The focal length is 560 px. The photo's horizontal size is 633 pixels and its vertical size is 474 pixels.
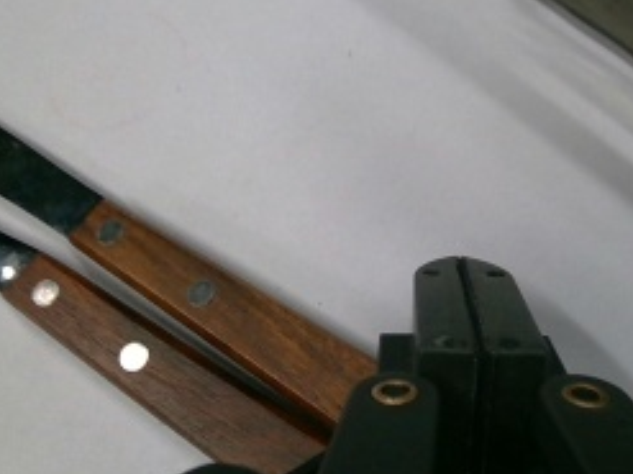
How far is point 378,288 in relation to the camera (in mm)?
120

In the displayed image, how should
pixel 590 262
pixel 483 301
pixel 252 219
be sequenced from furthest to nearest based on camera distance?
pixel 252 219, pixel 590 262, pixel 483 301

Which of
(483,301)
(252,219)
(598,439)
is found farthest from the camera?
(252,219)

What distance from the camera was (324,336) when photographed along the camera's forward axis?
108 millimetres

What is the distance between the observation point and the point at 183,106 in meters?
0.15

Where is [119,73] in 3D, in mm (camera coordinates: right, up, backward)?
(-53, 44, -163)

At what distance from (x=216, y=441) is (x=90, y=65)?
0.11 m

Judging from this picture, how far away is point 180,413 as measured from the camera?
0.11 meters

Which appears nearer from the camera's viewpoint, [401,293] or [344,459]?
[344,459]

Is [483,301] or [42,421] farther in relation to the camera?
[42,421]

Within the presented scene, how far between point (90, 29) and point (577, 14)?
0.442ft

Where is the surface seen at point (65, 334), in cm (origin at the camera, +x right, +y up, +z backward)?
(-5.1, -2.0, -12.3)

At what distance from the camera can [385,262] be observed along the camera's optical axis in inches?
4.80

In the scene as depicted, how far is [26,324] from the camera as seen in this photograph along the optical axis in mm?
137

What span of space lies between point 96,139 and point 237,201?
0.04 metres

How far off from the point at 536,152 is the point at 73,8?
0.461 ft

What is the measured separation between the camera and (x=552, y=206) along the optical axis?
11.8 centimetres

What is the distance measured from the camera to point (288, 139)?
14.2cm

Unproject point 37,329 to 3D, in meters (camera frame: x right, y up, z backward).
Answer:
(-0.062, -0.021, -0.136)

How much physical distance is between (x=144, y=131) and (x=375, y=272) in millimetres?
73

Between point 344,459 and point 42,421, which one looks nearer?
point 344,459

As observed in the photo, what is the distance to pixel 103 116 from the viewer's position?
15.8 centimetres

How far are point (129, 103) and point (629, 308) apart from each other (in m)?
0.13
